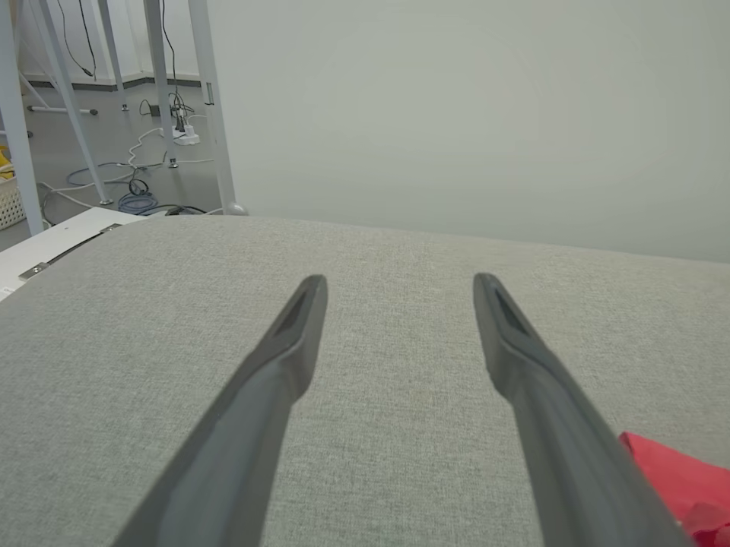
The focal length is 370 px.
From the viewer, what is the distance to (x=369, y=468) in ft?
0.651

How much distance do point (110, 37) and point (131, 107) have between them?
0.529 m

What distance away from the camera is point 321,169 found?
0.644 m

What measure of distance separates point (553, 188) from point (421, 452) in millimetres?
534

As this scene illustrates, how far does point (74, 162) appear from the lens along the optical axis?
5.036 feet

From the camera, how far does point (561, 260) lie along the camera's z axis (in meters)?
0.383

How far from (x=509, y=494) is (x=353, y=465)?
0.082 meters

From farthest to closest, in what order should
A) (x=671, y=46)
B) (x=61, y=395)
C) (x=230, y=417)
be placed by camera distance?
(x=671, y=46), (x=61, y=395), (x=230, y=417)

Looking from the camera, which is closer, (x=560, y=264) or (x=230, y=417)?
(x=230, y=417)

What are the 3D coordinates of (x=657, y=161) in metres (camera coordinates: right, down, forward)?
(0.456, -0.175, 0.537)

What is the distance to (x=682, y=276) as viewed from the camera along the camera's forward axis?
37.1 cm

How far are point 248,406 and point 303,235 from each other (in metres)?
0.349

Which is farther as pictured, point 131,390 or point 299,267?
point 299,267

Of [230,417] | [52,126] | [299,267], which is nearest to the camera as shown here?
[230,417]

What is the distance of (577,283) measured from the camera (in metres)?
0.340

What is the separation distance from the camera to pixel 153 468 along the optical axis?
0.197m

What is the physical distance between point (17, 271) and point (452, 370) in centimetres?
77.2

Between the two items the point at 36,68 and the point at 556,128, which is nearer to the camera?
the point at 556,128

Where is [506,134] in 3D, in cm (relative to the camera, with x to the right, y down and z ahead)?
(21.9, -21.6, 55.5)

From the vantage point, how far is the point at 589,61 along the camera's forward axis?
47.7 cm

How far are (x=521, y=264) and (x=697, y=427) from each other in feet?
0.626

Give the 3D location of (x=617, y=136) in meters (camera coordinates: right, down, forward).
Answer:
(0.382, -0.208, 0.527)

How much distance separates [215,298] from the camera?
30.8cm
